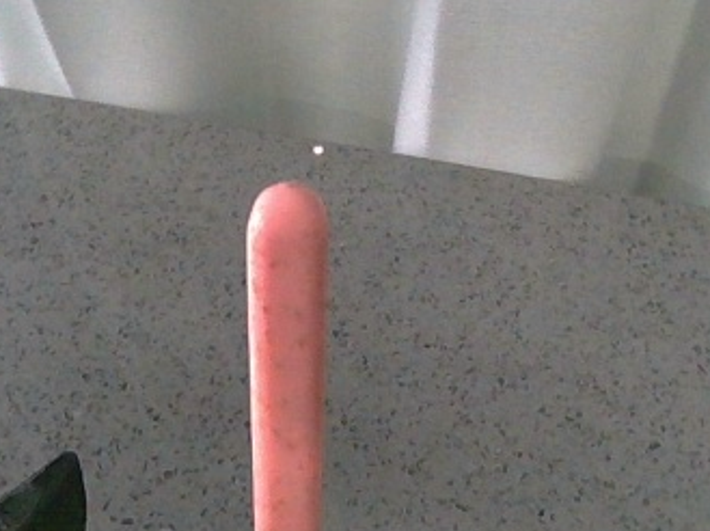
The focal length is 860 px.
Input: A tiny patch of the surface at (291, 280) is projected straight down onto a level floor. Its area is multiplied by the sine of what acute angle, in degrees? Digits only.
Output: 34
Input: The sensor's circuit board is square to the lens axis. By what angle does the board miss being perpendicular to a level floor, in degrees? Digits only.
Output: 50
